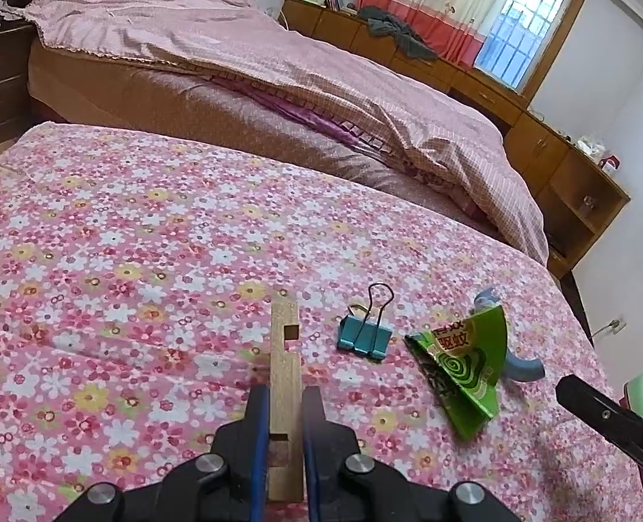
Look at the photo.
**Question:** What's the range from the camera to the pink checked quilt at (266, 55) in centimetres? A rough figure will do. Return JSON.
**Answer:** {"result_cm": 87}

**Question:** Under 20 cm from the camera, the point at (52, 414)? Return JSON.
**Answer:** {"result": true}

**Question:** depth from camera for the point at (439, 321)
Use centimetres. A rough figure will do. Return JSON.
**Answer:** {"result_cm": 21}

**Question:** Of the pink floral cloth at (92, 298) and the point at (309, 442), is the latter farther from the camera? Return JSON.
**Answer:** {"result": false}

